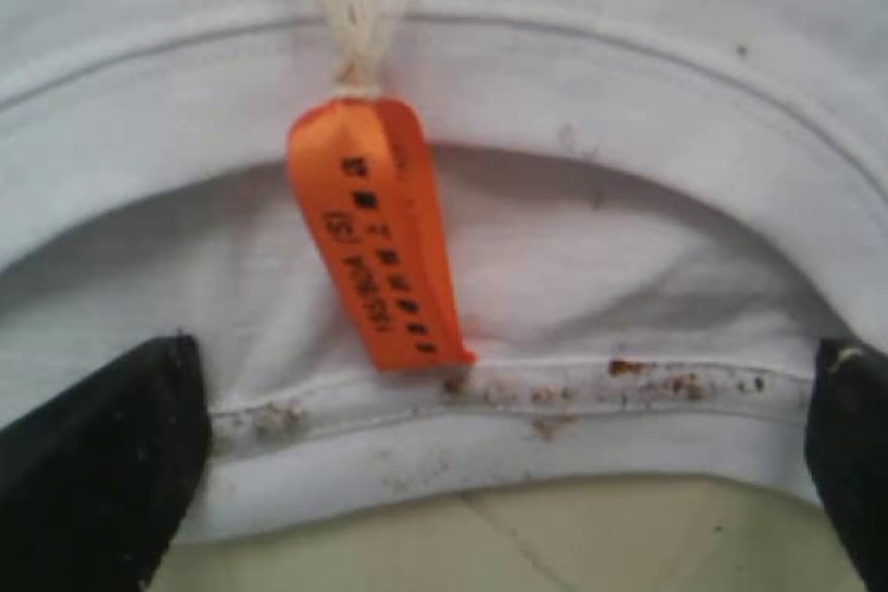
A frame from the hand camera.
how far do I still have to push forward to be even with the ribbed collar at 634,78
0.012 m
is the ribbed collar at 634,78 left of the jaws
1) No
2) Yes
1
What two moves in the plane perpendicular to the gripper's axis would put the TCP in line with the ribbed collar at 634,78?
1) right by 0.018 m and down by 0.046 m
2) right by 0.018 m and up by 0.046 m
2
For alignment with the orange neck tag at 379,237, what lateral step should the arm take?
left by 0.018 m
